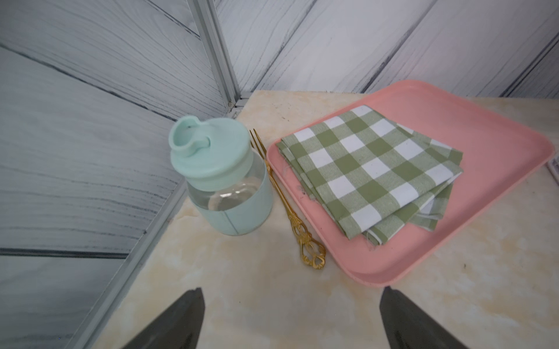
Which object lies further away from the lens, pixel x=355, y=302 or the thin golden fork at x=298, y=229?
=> the thin golden fork at x=298, y=229
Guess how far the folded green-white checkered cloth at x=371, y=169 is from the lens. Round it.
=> 23 centimeters
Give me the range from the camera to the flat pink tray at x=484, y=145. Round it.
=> 25 centimeters
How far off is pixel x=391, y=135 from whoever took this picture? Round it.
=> 26 centimeters
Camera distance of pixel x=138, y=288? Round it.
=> 20 centimeters
